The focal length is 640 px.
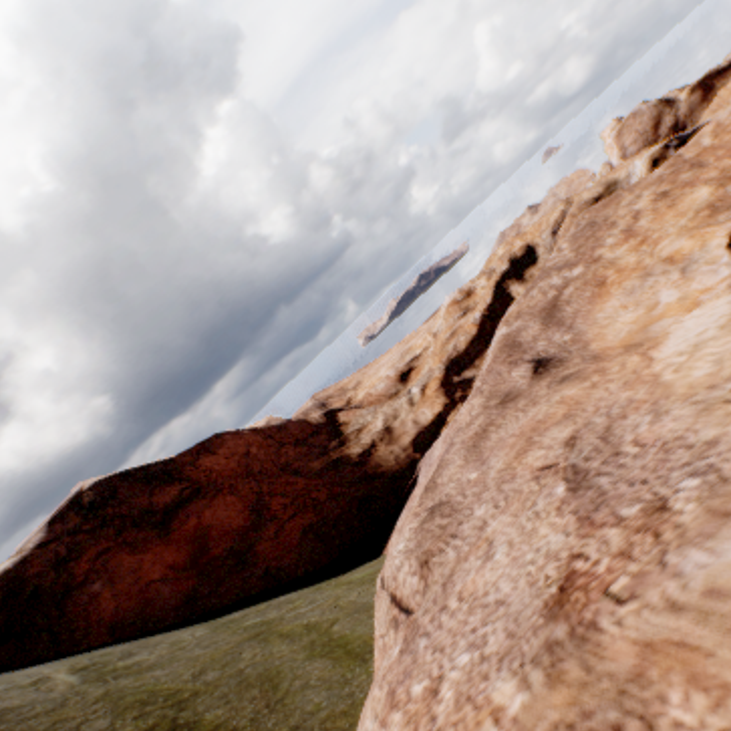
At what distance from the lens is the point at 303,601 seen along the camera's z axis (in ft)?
61.5

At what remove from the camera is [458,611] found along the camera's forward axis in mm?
8776

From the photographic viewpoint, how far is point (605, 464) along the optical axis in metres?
9.39

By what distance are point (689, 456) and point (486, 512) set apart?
14.1 feet

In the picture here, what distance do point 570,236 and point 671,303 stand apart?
38.0 feet

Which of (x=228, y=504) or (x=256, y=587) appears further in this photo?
(x=228, y=504)

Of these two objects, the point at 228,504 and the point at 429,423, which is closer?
the point at 228,504

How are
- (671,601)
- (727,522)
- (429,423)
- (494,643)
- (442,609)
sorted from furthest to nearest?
(429,423)
(442,609)
(494,643)
(727,522)
(671,601)

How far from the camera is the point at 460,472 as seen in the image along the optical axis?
14986 mm

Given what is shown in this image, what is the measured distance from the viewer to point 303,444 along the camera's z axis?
34.5 meters

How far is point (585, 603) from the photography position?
6.36 meters

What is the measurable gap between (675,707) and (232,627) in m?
15.6

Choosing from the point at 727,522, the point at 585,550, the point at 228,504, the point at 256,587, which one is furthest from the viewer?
the point at 228,504

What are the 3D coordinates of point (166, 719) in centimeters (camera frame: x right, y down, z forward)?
(-386, 691, 1189)

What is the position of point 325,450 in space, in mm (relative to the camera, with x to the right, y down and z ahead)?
(-2084, 4793, 34702)

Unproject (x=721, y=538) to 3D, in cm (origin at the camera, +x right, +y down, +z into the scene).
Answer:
(359, 175, 603)

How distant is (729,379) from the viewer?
9170 millimetres

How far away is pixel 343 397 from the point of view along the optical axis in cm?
5076

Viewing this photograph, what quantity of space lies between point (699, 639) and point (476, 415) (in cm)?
1300

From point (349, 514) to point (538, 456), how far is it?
17141mm

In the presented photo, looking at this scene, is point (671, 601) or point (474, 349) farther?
point (474, 349)

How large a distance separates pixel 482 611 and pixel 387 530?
1829cm

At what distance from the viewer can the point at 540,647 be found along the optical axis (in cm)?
600
